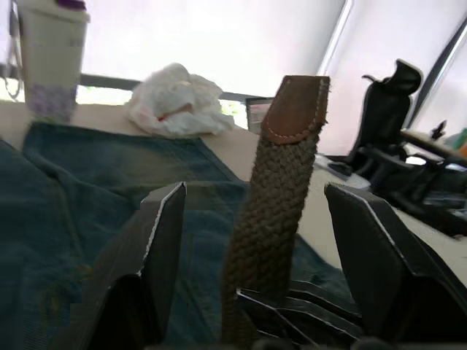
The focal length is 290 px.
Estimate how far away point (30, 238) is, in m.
0.232
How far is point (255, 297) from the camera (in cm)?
8.6
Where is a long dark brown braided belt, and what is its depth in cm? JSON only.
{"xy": [258, 262], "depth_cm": 11.0}
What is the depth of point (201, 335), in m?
0.203
